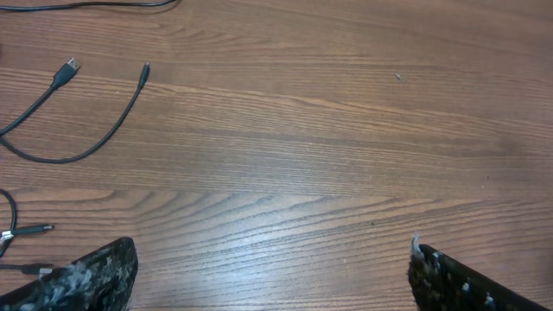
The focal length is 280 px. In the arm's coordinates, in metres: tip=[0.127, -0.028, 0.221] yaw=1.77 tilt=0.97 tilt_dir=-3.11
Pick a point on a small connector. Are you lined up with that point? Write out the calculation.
Small connector: at (67, 70)
Going straight down, the gripper lands at: (224, 290)
Gap right in the picture ≈ -0.227 m
Gap up in the picture ≈ 0.254 m
Picture right, in the arm's axes = (cos(yaw), sin(yaw)) = (cos(1.77), sin(1.77)) = (-0.198, 0.980)
Picture up, in the arm's axes = (-sin(yaw), cos(yaw)) = (-0.980, -0.198)
Move = gap right × picture right + gap up × picture up = -0.227 × (-0.198, 0.980) + 0.254 × (-0.980, -0.198) = (-0.204, -0.273) m
Target = tip + move = (0.127, -0.028) + (-0.204, -0.273) = (-0.077, -0.301) m
Length of the move = √((-0.204)² + (-0.273)²) = 0.341 m
Lined up (within 0.02 m)? 0.341 ≥ 0.02, so no
